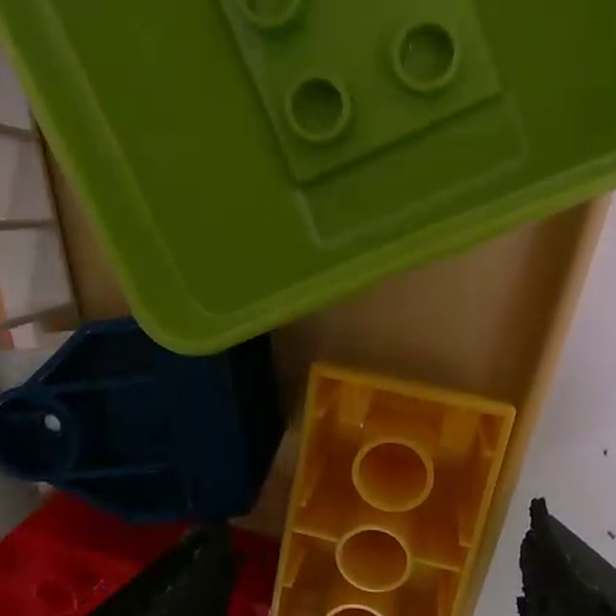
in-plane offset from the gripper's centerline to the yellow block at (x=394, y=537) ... Right by 3 mm, then up by 4 mm.
